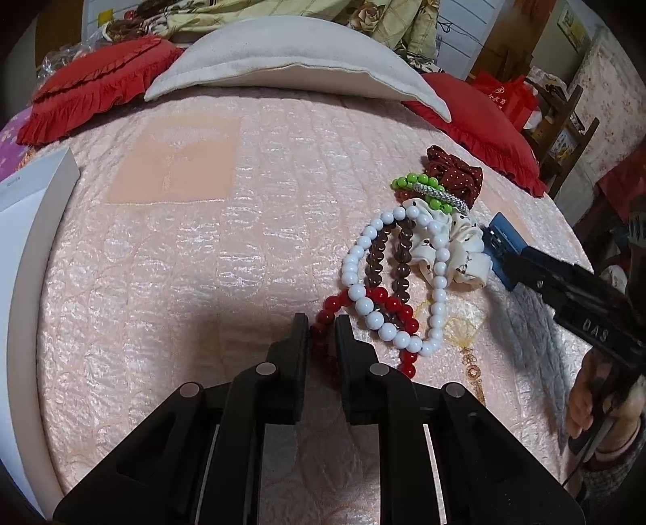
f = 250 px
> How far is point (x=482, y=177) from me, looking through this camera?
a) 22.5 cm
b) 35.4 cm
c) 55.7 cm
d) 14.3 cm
a) 22.5 cm
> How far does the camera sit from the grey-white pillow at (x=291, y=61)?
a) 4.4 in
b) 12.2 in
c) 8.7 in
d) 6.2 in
c) 8.7 in
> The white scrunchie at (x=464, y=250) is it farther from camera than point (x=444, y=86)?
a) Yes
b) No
b) No
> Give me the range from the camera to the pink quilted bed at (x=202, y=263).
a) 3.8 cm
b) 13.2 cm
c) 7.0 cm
b) 13.2 cm
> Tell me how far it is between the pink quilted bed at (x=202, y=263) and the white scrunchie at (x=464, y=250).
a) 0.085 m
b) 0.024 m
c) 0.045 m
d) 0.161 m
d) 0.161 m
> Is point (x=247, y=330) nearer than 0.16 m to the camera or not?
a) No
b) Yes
b) Yes
